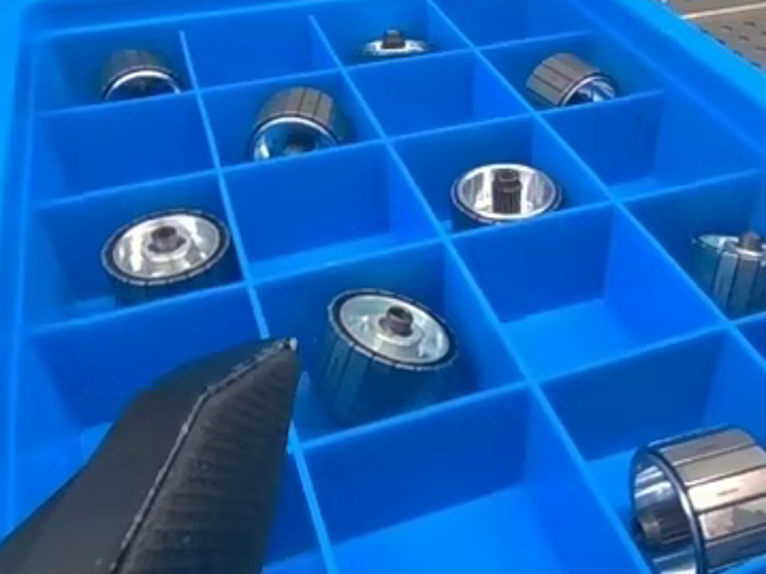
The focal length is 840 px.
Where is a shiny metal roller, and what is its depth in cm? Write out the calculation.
Location: (562, 80)
Opposite edges: (527, 83), (607, 73)
Span in pixels = √((607 − 527)² + (83 − 73)²) = 81 px
Real span ≈ 3.2 cm
Distance = focal length × real span / span in pixels = 840 × 3.2 / 81 = 33.2 cm
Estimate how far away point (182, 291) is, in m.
0.234
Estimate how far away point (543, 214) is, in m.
0.244
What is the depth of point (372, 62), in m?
0.313
